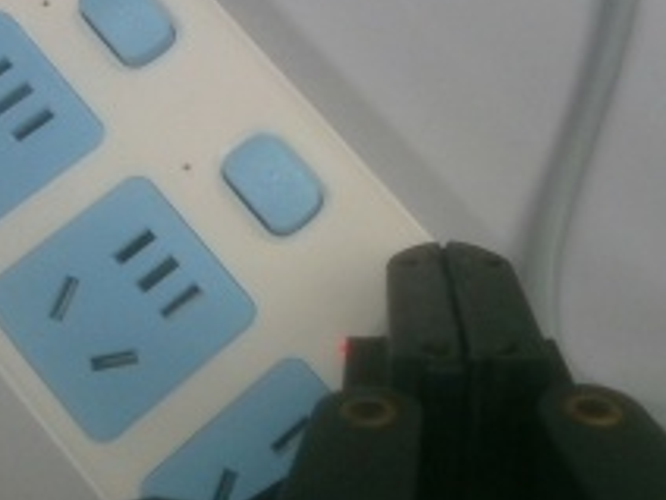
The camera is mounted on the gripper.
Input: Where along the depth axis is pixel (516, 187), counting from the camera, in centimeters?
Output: Approximately 15.6 centimeters.
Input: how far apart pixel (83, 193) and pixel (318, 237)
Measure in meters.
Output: 0.042 meters or so.
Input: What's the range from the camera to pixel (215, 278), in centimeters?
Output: 12.0 centimeters or so.
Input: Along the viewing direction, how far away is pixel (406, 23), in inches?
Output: 6.5 inches or so.
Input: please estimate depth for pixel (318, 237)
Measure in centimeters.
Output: The camera is 12.3 centimeters from pixel (318, 237).
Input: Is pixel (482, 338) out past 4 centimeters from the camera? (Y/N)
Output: Y.
